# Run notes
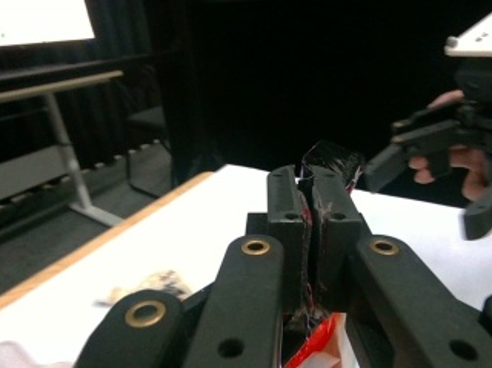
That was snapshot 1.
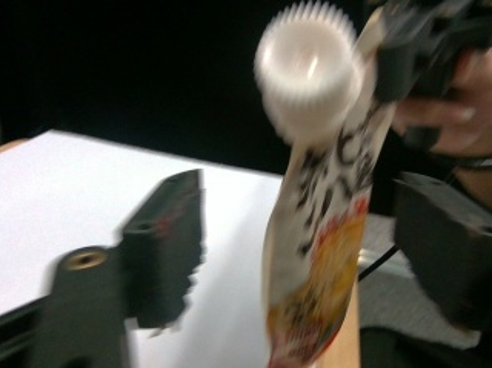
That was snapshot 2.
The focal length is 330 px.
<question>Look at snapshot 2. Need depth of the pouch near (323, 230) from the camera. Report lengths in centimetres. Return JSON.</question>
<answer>{"answer_cm": 13}</answer>
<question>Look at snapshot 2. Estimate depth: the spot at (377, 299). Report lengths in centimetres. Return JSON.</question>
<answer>{"answer_cm": 117}</answer>
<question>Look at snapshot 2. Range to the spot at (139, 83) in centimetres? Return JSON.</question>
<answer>{"answer_cm": 125}</answer>
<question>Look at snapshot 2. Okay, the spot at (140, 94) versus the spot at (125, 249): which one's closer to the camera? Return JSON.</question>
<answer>{"answer": "spot at (125, 249)"}</answer>
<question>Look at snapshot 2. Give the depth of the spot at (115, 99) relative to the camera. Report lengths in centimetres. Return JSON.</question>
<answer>{"answer_cm": 131}</answer>
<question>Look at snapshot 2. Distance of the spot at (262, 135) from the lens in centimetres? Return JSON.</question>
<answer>{"answer_cm": 119}</answer>
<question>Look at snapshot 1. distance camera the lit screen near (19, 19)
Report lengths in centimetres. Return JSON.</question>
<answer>{"answer_cm": 140}</answer>
